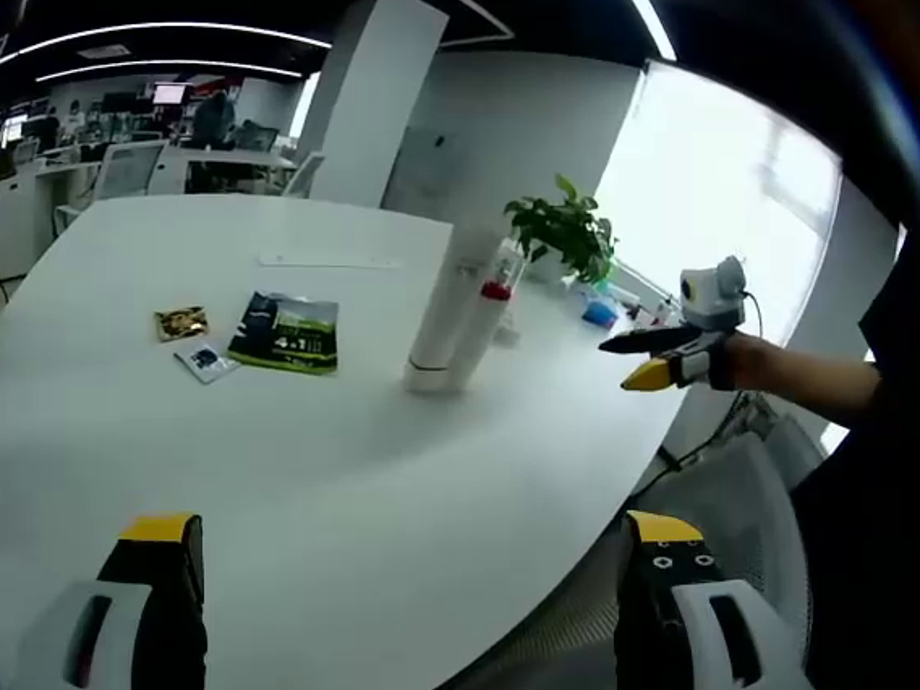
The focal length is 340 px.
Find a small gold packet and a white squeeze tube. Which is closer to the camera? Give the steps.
Small gold packet: at (185, 323), depth ≈ 32.5 cm
White squeeze tube: at (473, 247), depth ≈ 28.4 cm
Depths: 28.4 < 32.5
Answer: white squeeze tube
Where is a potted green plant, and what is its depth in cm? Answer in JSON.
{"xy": [562, 238], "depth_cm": 93.8}
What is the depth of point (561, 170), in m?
2.253
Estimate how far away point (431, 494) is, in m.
0.261
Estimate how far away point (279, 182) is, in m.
2.524
